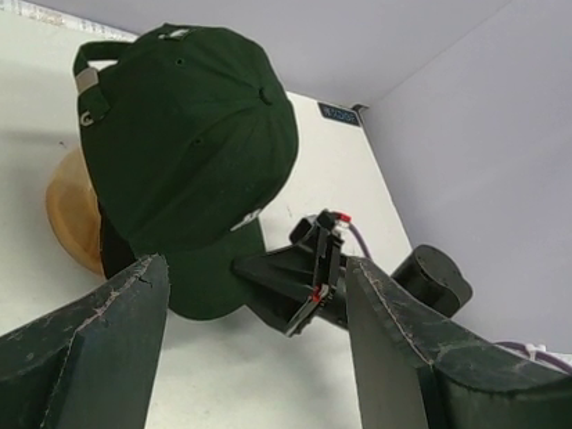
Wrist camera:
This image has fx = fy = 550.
Checking the spot at (340, 342) against the spot at (308, 51), the one with less depth is the spot at (340, 342).
From the lens, the spot at (482, 251) is about 905 mm away.
The actual distance between the spot at (438, 87) and the spot at (47, 179) is close to 705 mm.
The spot at (389, 6) sits 820 mm from the camera.
The distance between the lens and the spot at (47, 179) is 533 mm.
The spot at (535, 216) and the spot at (340, 342) are 385 mm apart.
The spot at (535, 216) has a depth from the camera of 850 mm.
